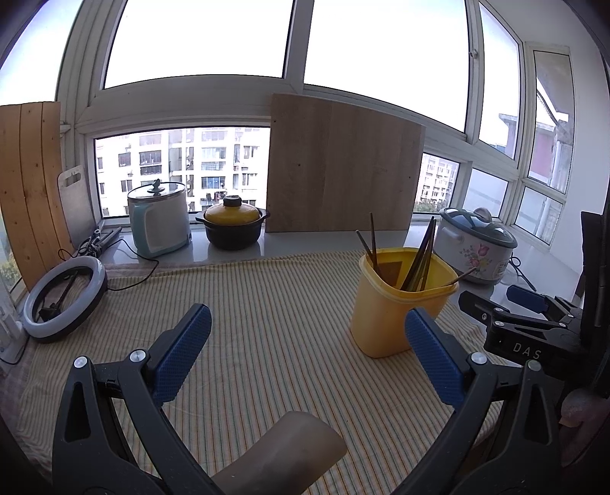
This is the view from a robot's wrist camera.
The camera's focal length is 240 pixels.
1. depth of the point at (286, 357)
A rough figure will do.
12 inches
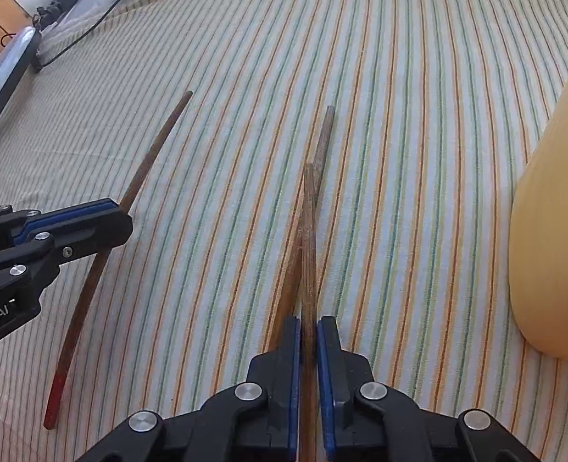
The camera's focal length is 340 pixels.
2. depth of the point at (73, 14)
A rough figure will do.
14 inches
